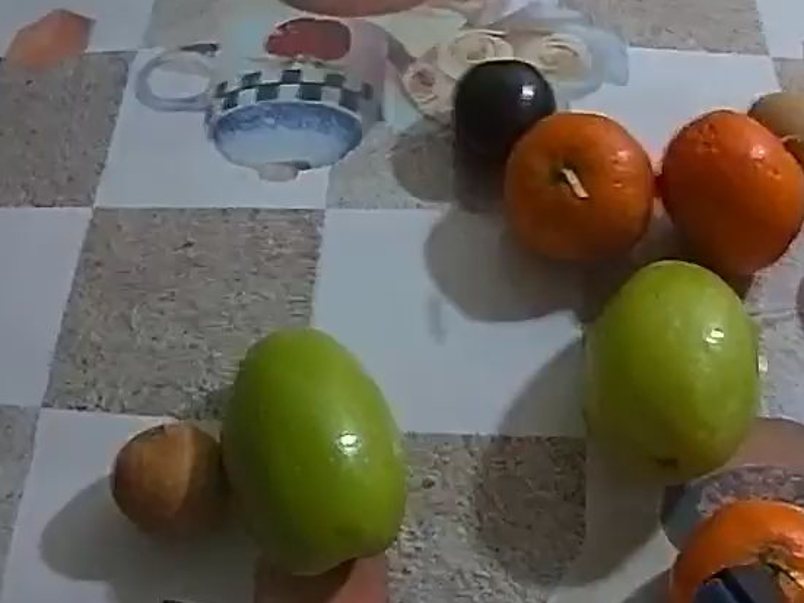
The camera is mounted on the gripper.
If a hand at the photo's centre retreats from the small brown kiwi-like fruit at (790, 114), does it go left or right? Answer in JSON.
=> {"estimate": "left"}
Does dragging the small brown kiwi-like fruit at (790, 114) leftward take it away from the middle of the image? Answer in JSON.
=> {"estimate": "no"}
